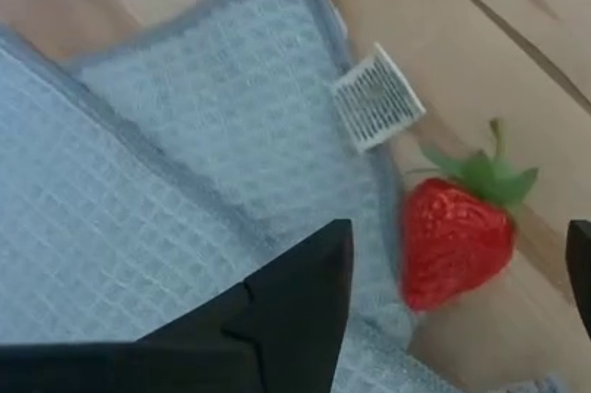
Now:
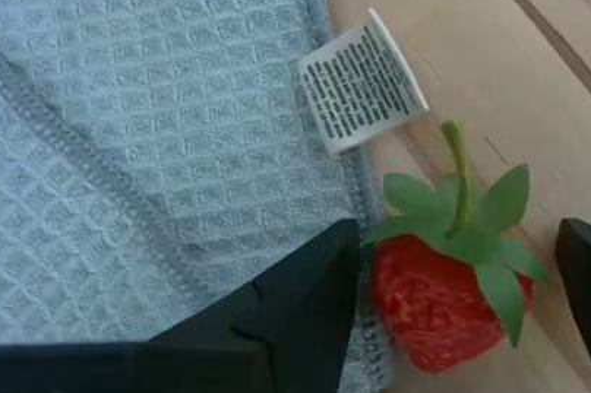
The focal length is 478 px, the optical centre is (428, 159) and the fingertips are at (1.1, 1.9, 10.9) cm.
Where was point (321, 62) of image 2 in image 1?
[346, 85]
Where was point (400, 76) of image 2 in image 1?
[403, 90]
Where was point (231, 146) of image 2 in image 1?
[288, 160]
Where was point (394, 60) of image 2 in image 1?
[397, 78]
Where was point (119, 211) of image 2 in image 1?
[217, 220]
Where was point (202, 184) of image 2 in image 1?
[271, 192]
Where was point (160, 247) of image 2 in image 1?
[248, 243]
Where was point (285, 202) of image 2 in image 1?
[331, 196]
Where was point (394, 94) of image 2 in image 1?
[401, 103]
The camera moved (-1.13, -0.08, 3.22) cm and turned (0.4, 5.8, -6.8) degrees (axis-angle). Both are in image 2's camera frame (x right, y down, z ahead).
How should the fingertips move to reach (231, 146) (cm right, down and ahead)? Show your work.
Same point in image 1: (288, 160)
Lens distortion: small
Corrected for the turn = (288, 160) rotated by (-0.4, -5.8, 6.8) degrees = (235, 143)
Shift in x = 235 - 231 = 4 px, too small to triangulate
Depth by eye ~ 11.3 cm
Right of the camera = (x - centre x) * depth / focal length = (231 - 428) * 11.3 / 478 = -4.7 cm
Down from the camera = (y - centre y) * depth / focal length = (146 - 159) * 11.3 / 478 = -0.3 cm
Offset = (right, down, depth) - fingertips = (-4.7, -0.3, 11.3) - (1.1, 1.9, 10.9) = (-5.8, -2.2, 0.4) cm
Would the fingertips close on that exact spot? no
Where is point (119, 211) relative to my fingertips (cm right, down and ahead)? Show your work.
Same point in image 1: (217, 220)
Lens distortion: small
Corrected for the turn = (217, 220) rotated by (-0.4, -5.8, 6.8) degrees = (150, 197)
Shift in x = 150 - 119 = 31 px
Pixels from centre = 150 - 428 = -278 px
Depth = (focal length * move right - pixels from centre * move ahead) / shift = (478 * (-1.13) - (-278) * 3.22) / 31 = (-540.14 - (-895.16)) / 31 = 355.02 / 31 = 11.5 cm
Right of the camera = (x - centre x) * depth / focal length = (119 - 428) * 11.5 / 478 = -7.4 cm
Down from the camera = (y - centre y) * depth / focal length = (211 - 159) * 11.5 / 478 = 1.3 cm
Offset = (right, down, depth) - fingertips = (-7.4, 1.3, 11.5) - (1.1, 1.9, 10.9) = (-8.5, -0.6, 0.6) cm
Would the fingertips close on that exact spot? no
